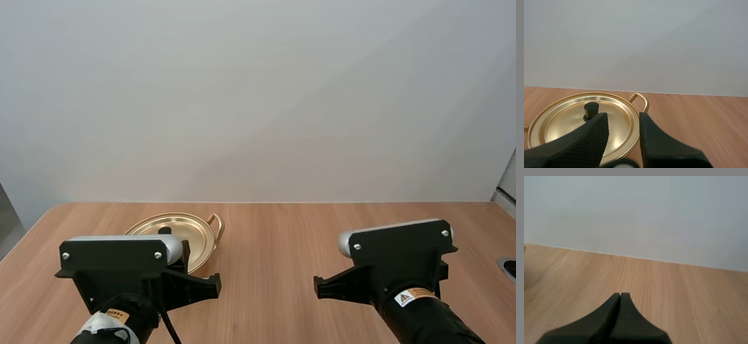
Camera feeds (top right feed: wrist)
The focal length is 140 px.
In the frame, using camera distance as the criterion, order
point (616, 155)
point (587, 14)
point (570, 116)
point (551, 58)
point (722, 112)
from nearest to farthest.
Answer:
1. point (616, 155)
2. point (570, 116)
3. point (587, 14)
4. point (551, 58)
5. point (722, 112)

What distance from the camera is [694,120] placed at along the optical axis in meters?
0.37

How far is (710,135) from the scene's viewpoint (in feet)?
1.06

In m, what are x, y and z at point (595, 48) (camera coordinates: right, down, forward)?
(-0.119, -0.097, 0.374)

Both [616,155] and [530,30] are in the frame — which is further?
[530,30]

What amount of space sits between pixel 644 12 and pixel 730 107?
40.5 cm

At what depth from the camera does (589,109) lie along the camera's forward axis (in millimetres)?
199

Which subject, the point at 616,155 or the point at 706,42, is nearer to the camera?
the point at 616,155

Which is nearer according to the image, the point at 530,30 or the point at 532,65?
the point at 530,30

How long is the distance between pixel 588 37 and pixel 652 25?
17.2cm

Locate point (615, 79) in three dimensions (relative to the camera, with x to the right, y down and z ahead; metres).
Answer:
(-0.073, -0.013, 0.429)

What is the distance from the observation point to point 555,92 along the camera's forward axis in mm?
397

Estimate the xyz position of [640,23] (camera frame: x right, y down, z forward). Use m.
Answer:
(0.006, -0.158, 0.355)

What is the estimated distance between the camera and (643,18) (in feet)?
1.15

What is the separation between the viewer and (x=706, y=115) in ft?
1.29

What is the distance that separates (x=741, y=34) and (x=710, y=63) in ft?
0.38

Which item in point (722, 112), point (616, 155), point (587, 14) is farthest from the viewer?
point (722, 112)

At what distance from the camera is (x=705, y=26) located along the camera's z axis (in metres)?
0.38

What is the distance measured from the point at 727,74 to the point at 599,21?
17.50 inches

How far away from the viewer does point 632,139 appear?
0.639ft

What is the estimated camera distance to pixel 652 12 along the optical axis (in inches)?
13.61

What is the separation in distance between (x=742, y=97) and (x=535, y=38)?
2.331 feet

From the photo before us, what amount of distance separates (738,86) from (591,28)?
1.759 feet
